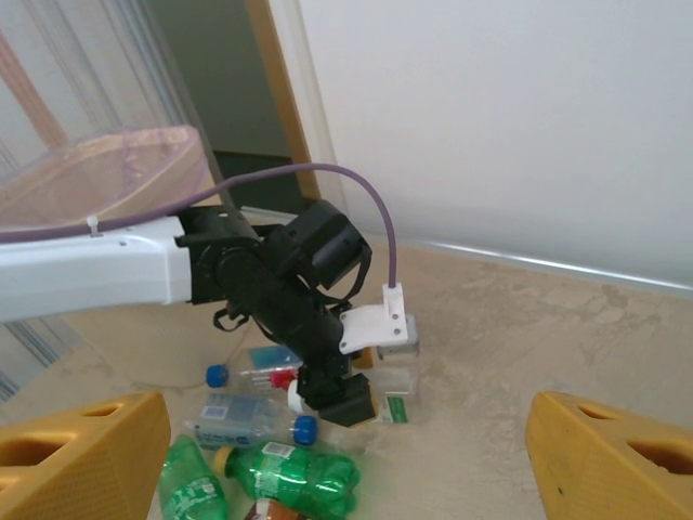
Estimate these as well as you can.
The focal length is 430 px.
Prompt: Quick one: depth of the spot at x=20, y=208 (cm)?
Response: 55.1cm

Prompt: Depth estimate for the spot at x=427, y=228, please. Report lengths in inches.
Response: 33.6in

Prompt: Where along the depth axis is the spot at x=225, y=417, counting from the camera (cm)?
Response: 49.8cm

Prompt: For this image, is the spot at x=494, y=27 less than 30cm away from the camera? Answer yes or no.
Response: no

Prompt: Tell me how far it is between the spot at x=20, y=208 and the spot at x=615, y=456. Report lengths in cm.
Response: 67.8cm

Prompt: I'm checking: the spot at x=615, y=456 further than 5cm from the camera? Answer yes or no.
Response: yes

